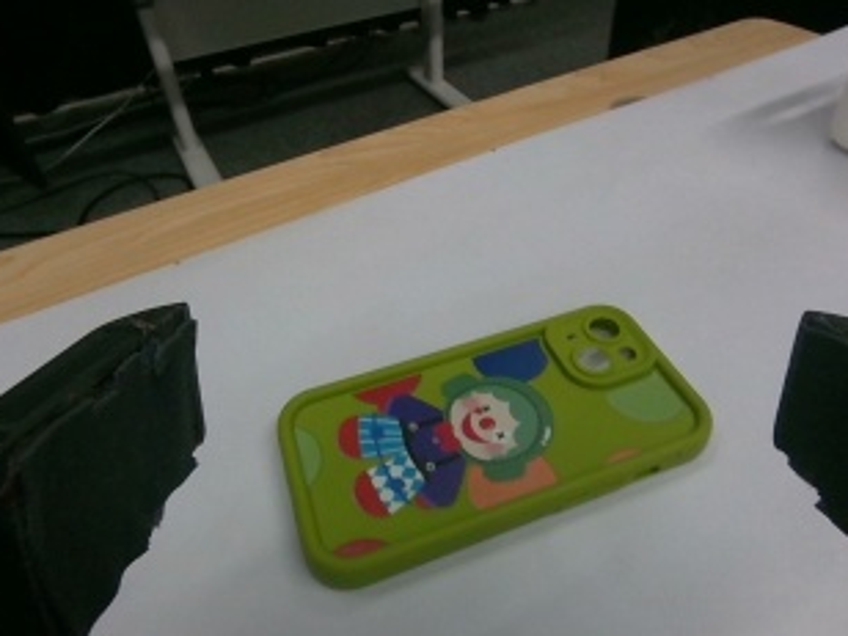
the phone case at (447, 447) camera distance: 0.21 m
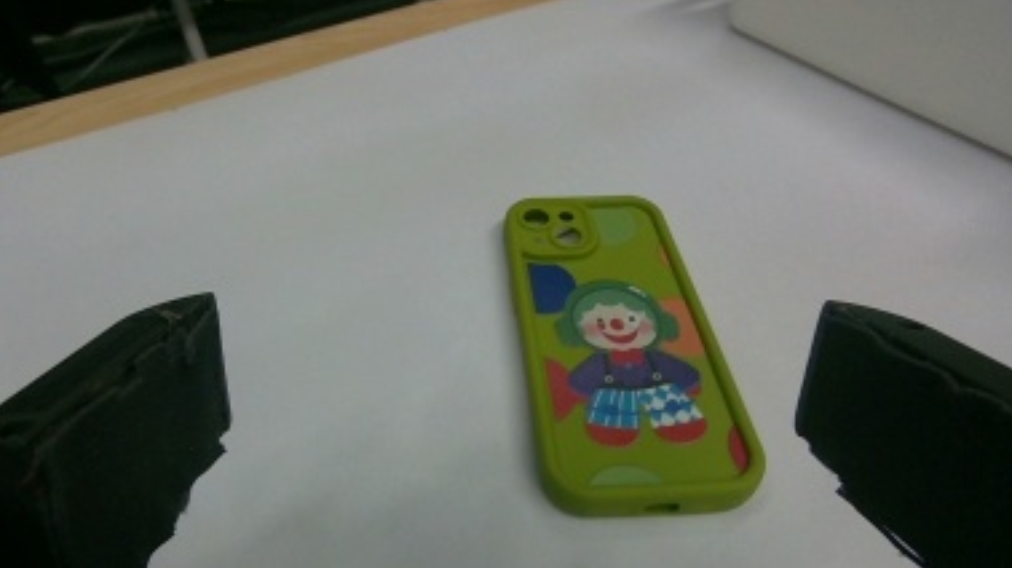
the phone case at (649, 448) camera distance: 0.20 m
